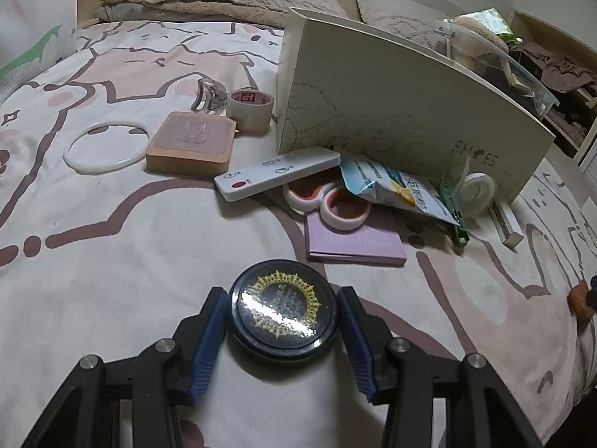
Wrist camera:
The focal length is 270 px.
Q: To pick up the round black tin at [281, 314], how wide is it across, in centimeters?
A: Roughly 4.5 centimeters.
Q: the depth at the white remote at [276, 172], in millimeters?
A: It's about 169 millimeters away.
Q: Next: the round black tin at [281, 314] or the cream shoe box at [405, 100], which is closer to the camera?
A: It's the round black tin.
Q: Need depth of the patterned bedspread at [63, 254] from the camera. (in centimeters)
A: Approximately 11.2 centimeters.
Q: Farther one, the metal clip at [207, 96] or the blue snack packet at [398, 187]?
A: The metal clip is further away.
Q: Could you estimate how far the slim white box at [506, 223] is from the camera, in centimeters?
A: Its depth is about 19.7 centimeters.
